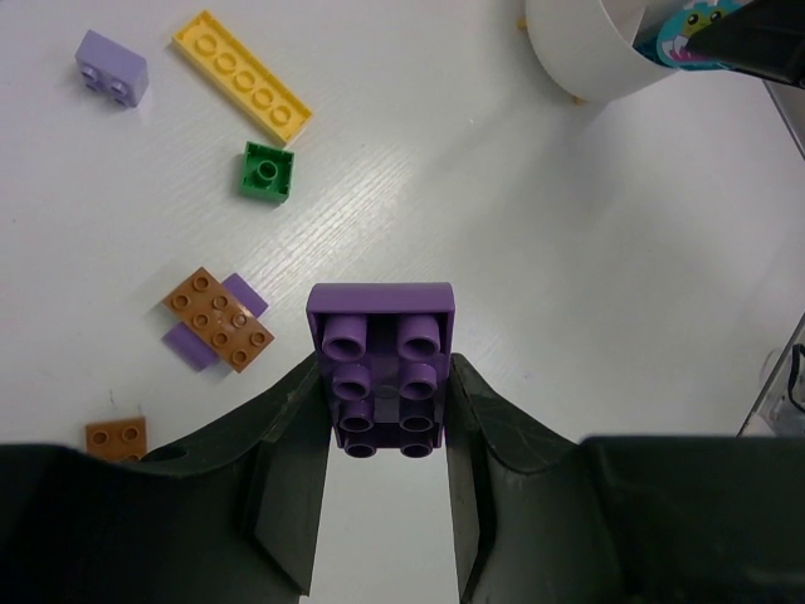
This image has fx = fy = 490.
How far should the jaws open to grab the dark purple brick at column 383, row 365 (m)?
0.031 meters
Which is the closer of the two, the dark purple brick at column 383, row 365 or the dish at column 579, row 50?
The dark purple brick
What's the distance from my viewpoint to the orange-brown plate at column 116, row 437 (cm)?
29.1 centimeters
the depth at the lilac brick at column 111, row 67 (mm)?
279 millimeters
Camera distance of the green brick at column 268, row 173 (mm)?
336 millimeters
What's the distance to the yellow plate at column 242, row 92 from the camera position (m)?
0.333 meters
